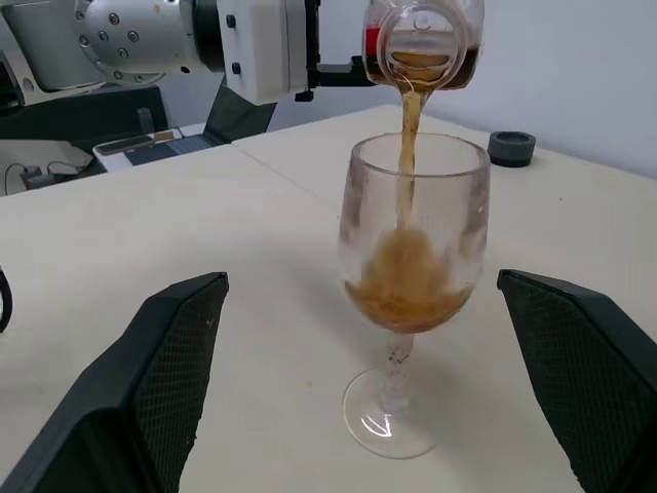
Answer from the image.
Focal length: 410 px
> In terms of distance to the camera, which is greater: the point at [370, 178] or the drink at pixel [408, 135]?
drink at pixel [408, 135]
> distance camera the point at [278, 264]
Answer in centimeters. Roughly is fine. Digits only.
40
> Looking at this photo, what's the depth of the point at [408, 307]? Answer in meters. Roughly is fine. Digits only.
0.18
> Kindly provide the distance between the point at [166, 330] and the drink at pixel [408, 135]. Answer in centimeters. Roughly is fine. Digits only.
16
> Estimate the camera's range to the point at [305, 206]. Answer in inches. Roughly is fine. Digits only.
20
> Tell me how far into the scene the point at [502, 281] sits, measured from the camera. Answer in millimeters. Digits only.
102
